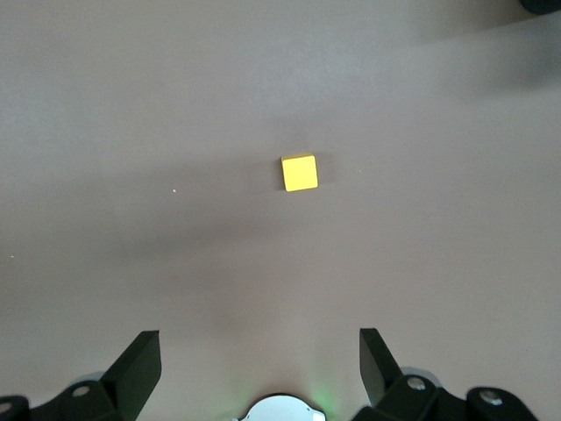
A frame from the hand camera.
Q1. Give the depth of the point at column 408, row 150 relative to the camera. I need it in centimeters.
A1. Looks like 55.5 cm.

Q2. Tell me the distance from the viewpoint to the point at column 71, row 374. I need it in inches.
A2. Estimated at 26.3 in.

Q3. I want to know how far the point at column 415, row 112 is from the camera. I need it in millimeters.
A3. Approximately 538 mm.

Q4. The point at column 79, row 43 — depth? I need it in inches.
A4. Roughly 19.5 in.

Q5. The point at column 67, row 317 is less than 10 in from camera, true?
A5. no

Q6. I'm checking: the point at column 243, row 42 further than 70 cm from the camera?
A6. no

